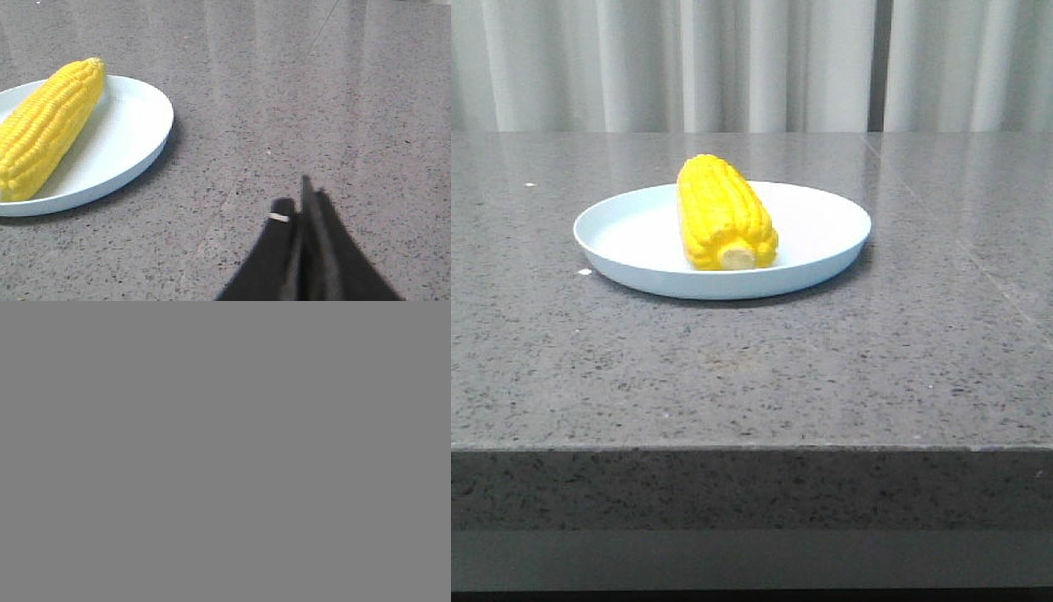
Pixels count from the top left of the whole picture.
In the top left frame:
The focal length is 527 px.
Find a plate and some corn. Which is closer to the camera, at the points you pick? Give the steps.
Plate: pixel (131, 131), depth: about 45.8 cm
Corn: pixel (35, 129), depth: about 39.0 cm
Compare the depths: 39.0 < 45.8
Closer to the camera: corn
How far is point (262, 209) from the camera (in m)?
0.377
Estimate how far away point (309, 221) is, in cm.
9.9
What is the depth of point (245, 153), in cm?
43.6
